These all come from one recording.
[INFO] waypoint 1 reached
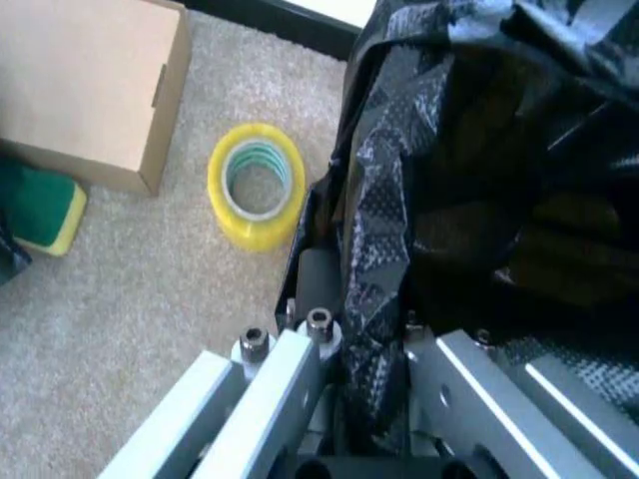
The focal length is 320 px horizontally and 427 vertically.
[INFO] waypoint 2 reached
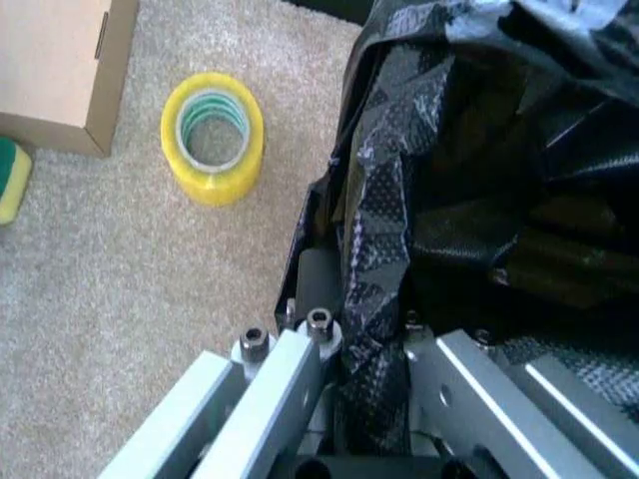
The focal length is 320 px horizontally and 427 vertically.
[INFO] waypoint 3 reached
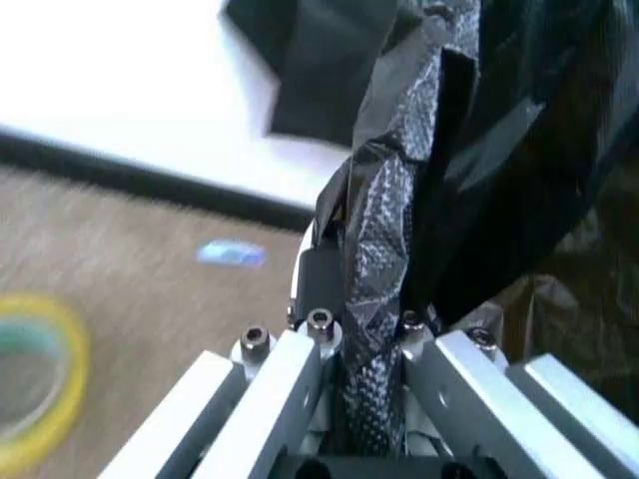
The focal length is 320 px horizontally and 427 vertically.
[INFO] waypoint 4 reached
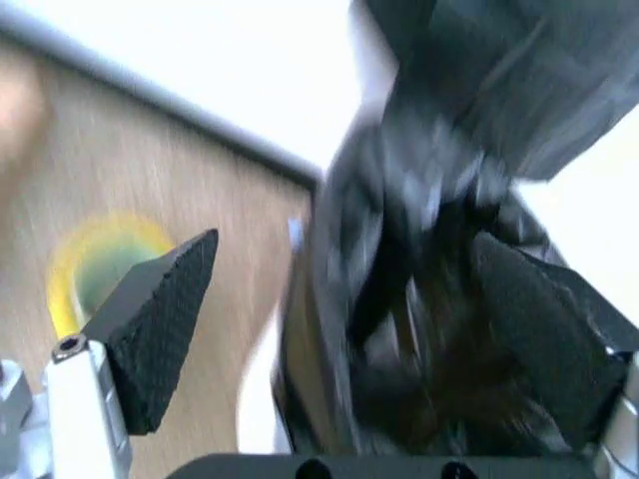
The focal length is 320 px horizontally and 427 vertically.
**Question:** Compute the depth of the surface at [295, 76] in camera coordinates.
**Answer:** Roughly 438 millimeters from the viewpoint.

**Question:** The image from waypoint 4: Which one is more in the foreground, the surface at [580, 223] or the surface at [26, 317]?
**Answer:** Closer: the surface at [26, 317]

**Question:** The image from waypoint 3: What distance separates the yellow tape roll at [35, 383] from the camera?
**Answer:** 332 millimeters, roughly.

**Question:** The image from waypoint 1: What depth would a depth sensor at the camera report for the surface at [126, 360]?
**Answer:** 361 millimeters.

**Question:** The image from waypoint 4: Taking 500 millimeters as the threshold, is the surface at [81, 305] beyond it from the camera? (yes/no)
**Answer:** no

